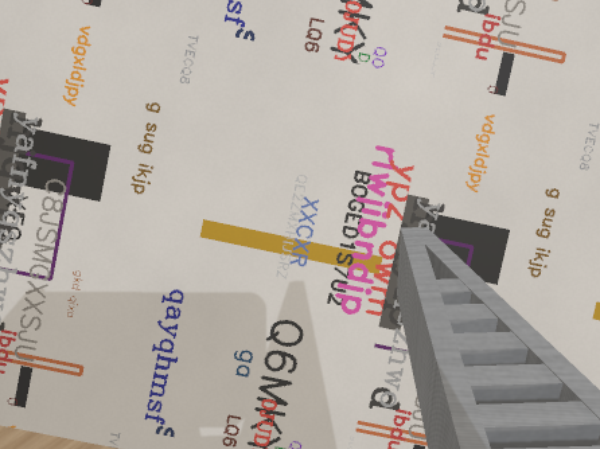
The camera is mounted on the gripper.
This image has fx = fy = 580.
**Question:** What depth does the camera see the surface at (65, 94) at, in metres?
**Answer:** 0.166 m

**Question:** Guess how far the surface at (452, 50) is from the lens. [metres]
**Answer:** 0.163 m

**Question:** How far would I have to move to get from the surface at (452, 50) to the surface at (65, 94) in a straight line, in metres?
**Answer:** 0.112 m

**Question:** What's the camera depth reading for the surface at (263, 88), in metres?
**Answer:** 0.165 m

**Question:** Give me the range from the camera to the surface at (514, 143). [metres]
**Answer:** 0.165 m

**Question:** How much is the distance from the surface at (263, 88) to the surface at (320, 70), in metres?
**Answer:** 0.017 m

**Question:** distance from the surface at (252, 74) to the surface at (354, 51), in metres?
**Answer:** 0.030 m

